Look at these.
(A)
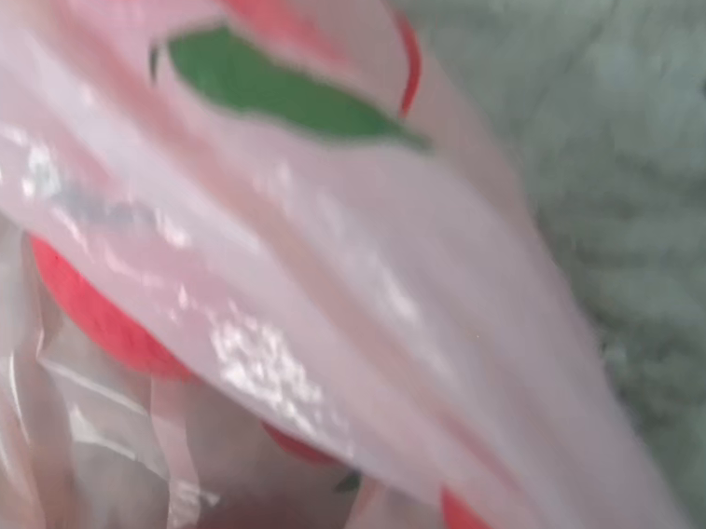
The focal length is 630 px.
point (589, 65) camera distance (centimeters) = 23.0
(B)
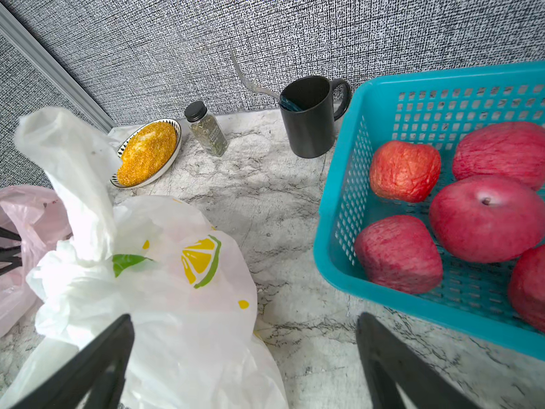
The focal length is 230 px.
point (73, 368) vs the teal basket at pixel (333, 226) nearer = point (73, 368)
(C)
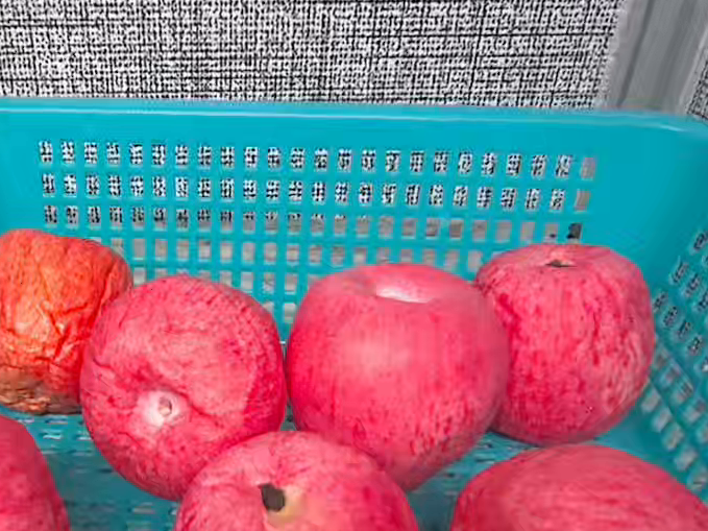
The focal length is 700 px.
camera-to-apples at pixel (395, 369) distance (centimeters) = 23.6
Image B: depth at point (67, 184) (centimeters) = 12.2
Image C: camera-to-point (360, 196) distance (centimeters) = 33.9
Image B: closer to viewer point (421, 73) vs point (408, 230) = point (408, 230)
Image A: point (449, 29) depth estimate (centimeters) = 23.0
